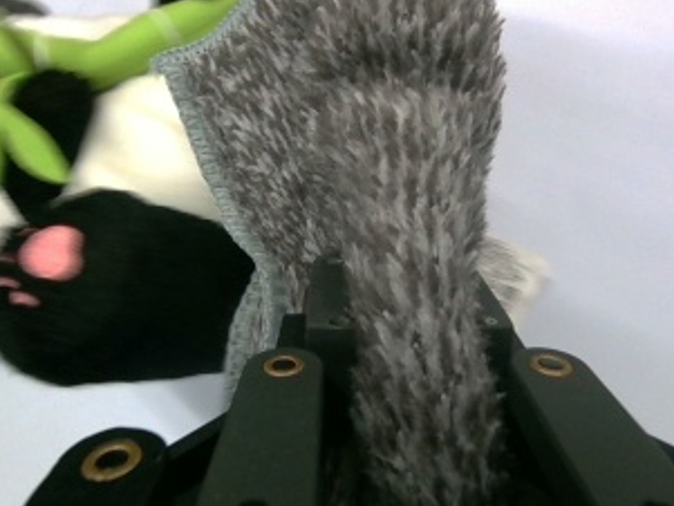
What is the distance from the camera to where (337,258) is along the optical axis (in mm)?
111

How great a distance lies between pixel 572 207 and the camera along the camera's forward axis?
19.7cm

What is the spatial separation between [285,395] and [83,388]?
9.31 inches

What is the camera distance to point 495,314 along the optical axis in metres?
0.08

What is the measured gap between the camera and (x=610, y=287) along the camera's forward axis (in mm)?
181

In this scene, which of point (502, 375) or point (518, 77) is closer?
point (502, 375)

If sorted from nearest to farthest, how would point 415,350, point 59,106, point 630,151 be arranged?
point 415,350 → point 59,106 → point 630,151

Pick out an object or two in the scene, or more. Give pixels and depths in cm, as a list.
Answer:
- pink sole (52, 260): 14.2 cm

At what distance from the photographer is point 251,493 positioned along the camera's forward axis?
1.98 inches

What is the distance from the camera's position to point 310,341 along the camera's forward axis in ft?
0.27

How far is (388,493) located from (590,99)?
0.20 meters

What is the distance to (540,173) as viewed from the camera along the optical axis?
206 millimetres

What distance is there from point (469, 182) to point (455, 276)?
0.056 feet

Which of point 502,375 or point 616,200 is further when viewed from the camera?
point 616,200

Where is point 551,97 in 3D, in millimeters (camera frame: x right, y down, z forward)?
(97, -70, 216)

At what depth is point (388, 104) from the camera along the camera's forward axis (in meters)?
0.09

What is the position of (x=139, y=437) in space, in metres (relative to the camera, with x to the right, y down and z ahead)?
(-0.025, 0.024, 0.062)

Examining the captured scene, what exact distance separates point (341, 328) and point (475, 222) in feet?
0.10
